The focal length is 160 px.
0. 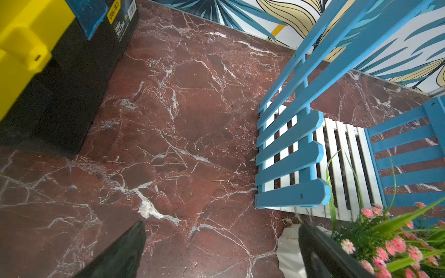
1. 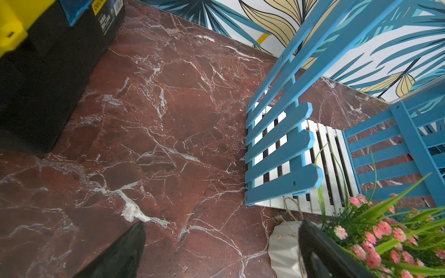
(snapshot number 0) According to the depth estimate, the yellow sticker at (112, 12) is 26.6 cm from the camera.
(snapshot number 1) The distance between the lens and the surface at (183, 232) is 23.4 cm.
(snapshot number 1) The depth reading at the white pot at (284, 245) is 23.2 cm.
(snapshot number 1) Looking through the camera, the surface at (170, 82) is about 33.1 cm away.
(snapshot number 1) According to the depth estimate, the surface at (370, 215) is 17.4 cm from the camera.
